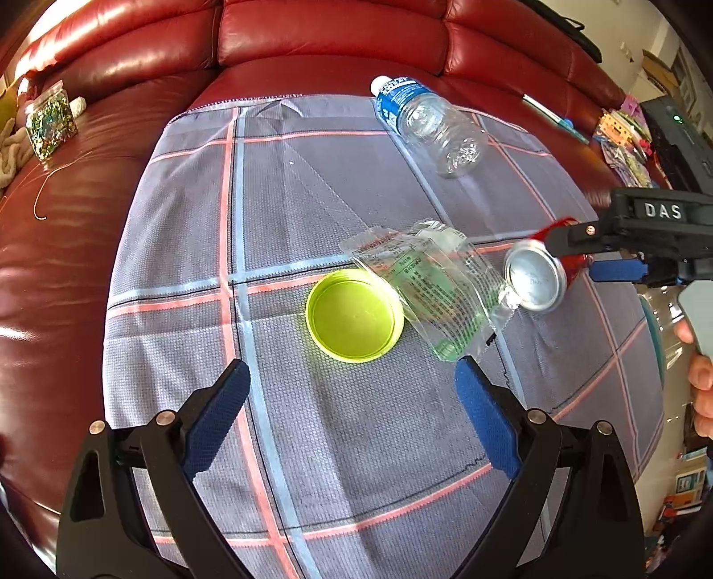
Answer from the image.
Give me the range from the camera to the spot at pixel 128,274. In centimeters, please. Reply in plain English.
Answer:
The distance between the lens and the spot at pixel 128,274 is 14.4cm.
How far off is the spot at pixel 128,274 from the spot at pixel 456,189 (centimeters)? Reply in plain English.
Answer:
distance from the spot at pixel 456,189 to the spot at pixel 128,274 is roughly 28.2cm
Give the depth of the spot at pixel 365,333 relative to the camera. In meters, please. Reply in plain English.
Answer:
From the lens, the spot at pixel 365,333 is about 0.154m away.
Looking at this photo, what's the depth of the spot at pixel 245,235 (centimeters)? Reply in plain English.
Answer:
The depth of the spot at pixel 245,235 is 17.5cm.
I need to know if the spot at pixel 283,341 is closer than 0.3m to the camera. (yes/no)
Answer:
Yes.
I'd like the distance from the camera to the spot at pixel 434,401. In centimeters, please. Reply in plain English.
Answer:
The spot at pixel 434,401 sits 14.4cm from the camera.
